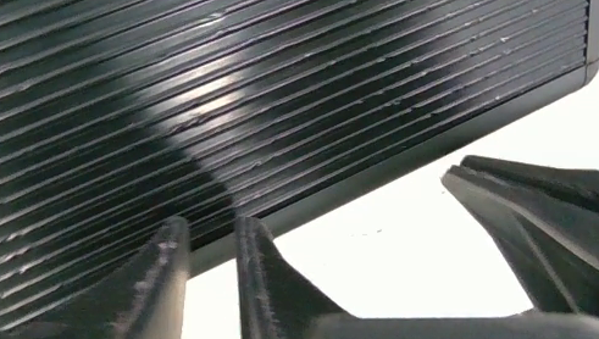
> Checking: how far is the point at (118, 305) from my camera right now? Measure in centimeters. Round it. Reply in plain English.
8 cm from the camera.
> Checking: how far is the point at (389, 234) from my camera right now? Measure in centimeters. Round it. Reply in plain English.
28 cm from the camera.
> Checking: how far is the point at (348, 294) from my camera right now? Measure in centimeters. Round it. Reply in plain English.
29 cm from the camera.
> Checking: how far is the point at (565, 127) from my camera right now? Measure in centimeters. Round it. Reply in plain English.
31 cm from the camera.
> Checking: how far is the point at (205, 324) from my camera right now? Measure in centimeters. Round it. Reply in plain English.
25 cm from the camera.
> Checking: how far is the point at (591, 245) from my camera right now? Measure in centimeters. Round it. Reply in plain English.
16 cm from the camera.
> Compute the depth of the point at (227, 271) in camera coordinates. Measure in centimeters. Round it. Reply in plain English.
Somewhere near 24 cm.
